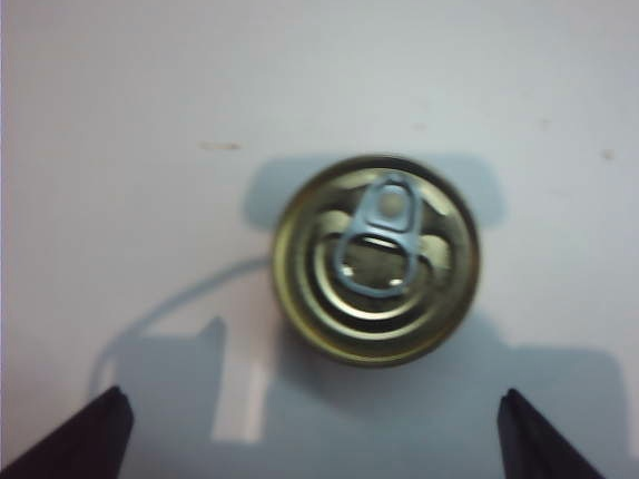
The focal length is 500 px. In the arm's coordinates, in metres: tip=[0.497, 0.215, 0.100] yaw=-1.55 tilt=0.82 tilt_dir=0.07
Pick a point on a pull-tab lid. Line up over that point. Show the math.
Pull-tab lid: pixel (376, 262)
Going straight down, the gripper lands at: (345, 384)
Gap right in the picture ≈ 0.011 m
Gap up in the picture ≈ 0.033 m
Picture right, in the arm's axes = (cos(yaw), sin(yaw)) = (cos(-1.55), sin(-1.55)) = (0.021, -1.000)
Picture up, in the arm's axes = (-sin(yaw), cos(yaw)) = (1.000, 0.021)
Move = gap right × picture right + gap up × picture up = 0.011 × (0.021, -1.000) + 0.033 × (1.000, 0.021) = (0.033, -0.010) m
New position = tip + move = (0.497, 0.215) + (0.033, -0.010) = (0.530, 0.205) m
Length of the move = √(0.033² + (-0.010)²) = 0.034 m
Lined up before moving (within 0.02 m)? 0.034 ≥ 0.02, so no
